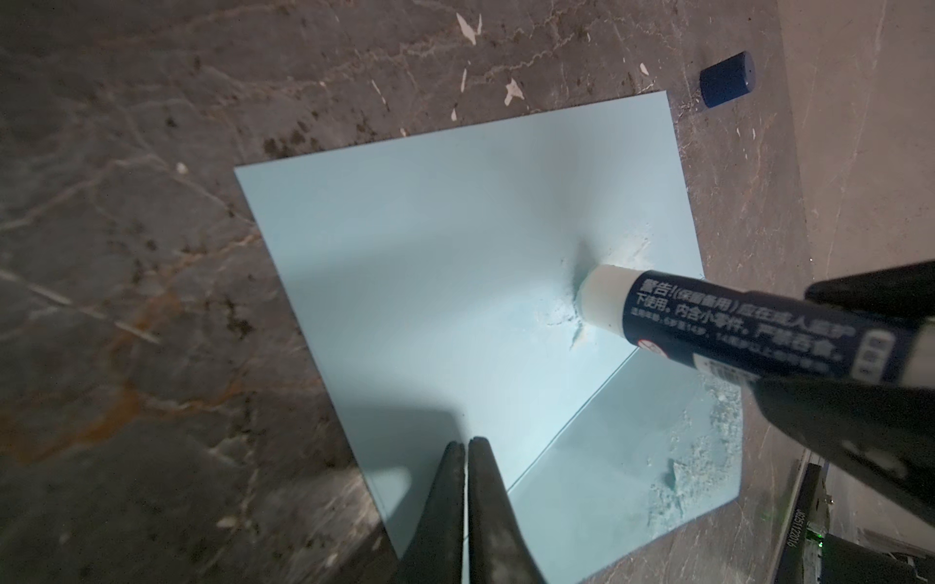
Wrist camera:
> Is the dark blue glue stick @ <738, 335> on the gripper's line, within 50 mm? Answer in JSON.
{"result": false}
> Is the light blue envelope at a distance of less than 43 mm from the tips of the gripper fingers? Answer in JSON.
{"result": false}
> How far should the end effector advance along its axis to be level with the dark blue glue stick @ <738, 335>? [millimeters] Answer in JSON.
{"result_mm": 6}
